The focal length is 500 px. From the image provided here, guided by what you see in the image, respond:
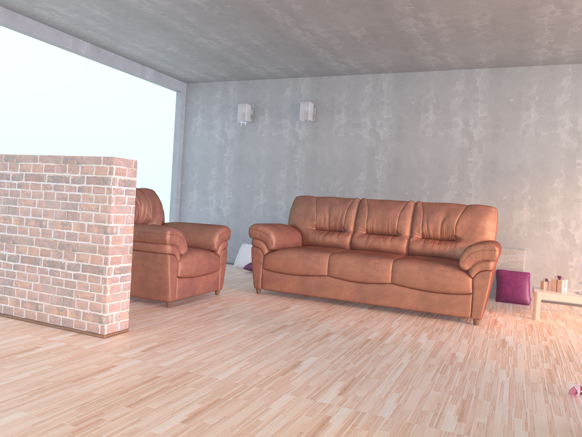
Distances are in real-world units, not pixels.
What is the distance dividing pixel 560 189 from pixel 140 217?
13.8 feet

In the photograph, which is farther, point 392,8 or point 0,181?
point 392,8

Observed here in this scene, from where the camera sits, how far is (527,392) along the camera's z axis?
247 cm

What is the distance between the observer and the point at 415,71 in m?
5.79

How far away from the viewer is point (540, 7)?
385cm

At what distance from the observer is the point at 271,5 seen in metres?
4.14

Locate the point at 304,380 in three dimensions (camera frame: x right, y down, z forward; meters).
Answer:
(0.07, 0.78, 2.44)

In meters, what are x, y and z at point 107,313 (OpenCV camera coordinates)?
(-1.08, 0.55, 2.95)

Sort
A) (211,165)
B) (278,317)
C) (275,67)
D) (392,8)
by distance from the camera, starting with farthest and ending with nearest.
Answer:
(211,165)
(275,67)
(392,8)
(278,317)

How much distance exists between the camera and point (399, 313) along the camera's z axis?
166 inches

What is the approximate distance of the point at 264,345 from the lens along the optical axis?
2998mm

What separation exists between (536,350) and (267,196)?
13.1ft

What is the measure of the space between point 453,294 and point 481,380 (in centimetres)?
144

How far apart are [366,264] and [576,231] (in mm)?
2469

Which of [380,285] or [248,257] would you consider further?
[248,257]

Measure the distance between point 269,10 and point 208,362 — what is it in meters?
2.99

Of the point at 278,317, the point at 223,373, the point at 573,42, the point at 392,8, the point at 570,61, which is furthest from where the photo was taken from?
the point at 570,61

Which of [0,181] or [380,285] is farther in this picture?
[380,285]

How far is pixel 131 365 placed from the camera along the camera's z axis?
2.51m

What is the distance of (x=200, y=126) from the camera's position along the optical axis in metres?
7.02

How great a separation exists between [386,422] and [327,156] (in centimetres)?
453

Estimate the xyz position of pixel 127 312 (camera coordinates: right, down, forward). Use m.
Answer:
(-1.01, 0.58, 3.10)

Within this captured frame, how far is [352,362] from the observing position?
2771 mm
